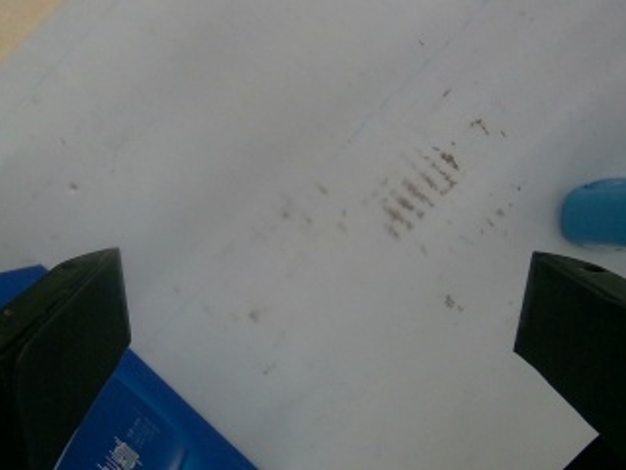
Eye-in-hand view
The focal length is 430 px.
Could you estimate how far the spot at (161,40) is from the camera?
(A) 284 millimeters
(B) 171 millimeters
(A) 284 millimeters

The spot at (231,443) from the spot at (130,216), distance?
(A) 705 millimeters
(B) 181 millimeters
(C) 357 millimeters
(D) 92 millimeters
(B) 181 millimeters

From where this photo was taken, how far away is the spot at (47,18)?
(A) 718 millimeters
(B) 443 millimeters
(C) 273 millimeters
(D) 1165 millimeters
(C) 273 millimeters

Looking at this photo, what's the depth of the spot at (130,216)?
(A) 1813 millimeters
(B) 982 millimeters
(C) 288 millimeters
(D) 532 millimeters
(C) 288 millimeters

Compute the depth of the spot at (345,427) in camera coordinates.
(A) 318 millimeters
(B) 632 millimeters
(A) 318 millimeters

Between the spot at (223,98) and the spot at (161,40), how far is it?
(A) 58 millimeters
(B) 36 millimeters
(A) 58 millimeters

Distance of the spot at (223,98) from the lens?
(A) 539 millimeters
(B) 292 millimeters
(B) 292 millimeters

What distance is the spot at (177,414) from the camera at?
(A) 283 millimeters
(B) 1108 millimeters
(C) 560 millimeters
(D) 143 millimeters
(A) 283 millimeters

